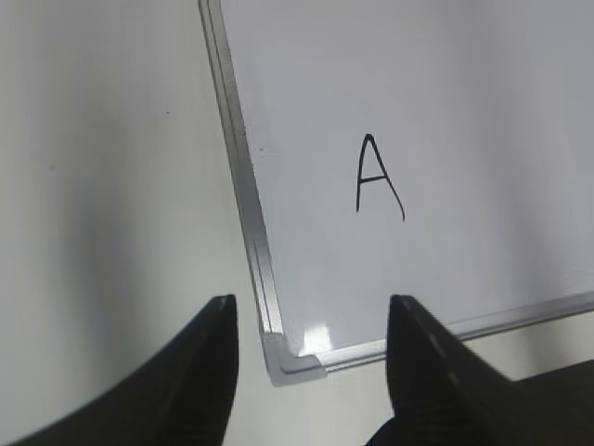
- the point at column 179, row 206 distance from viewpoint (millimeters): 402
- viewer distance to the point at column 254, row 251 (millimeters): 403
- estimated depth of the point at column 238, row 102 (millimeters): 412
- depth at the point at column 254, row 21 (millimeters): 419
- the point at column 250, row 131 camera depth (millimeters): 411
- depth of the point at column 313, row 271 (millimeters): 409
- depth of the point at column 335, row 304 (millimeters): 409
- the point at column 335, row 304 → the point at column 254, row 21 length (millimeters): 267
